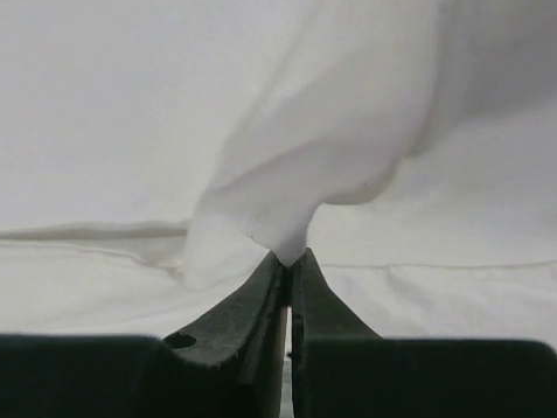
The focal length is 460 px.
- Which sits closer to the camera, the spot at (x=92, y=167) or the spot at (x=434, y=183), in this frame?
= spot at (x=434, y=183)
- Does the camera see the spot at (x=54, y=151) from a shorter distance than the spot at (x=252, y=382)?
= No.
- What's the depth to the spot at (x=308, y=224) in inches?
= 7.5
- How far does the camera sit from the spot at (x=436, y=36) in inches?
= 5.4
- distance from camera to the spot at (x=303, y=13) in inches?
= 5.7
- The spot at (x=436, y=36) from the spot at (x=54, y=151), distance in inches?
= 6.6
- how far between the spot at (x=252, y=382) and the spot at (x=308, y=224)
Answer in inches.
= 5.4
